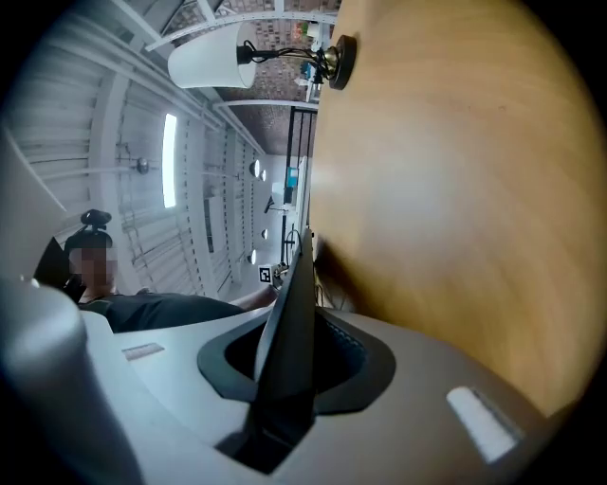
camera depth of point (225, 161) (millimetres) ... 3554
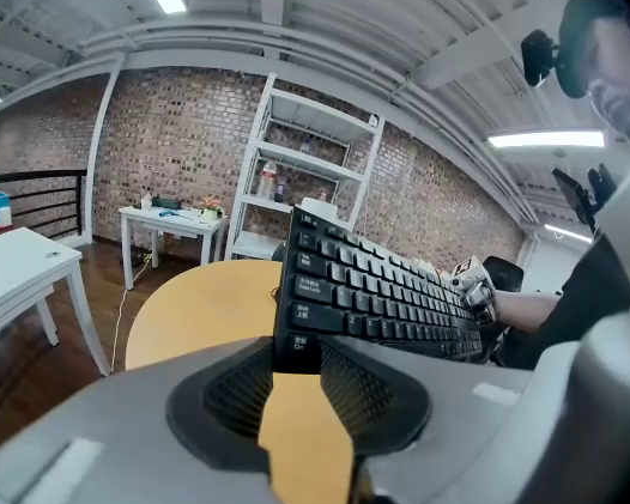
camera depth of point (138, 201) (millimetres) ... 1526
